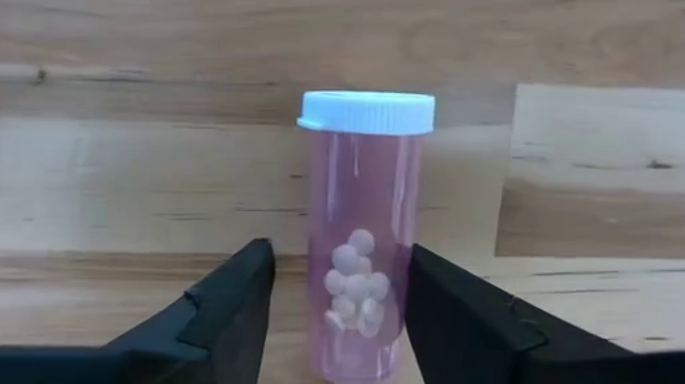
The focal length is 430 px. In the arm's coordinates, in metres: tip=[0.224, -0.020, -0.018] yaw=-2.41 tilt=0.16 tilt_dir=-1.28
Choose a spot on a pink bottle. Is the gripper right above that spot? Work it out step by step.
Pink bottle: pixel (362, 241)
Spot straight below the gripper: (341, 263)
Offset right in the image ~ 0.001 m
Offset up in the image ~ 0.013 m
Image right, in the arm's axes = (cos(yaw), sin(yaw)) = (cos(-2.41), sin(-2.41)) = (-0.744, -0.668)
Image up, in the arm's axes = (-sin(yaw), cos(yaw)) = (0.668, -0.744)
Move = offset right * image right + offset up * image up = 0.001 * (-0.744, -0.668) + 0.013 * (0.668, -0.744) = (0.008, -0.010) m
Target = tip + move = (0.224, -0.020) + (0.008, -0.010) = (0.232, -0.030) m
Distance to move = sqrt(0.008**2 + (-0.010)**2) = 0.013 m
Lined up (within 0.02 m)? 0.013 < 0.02, so yes
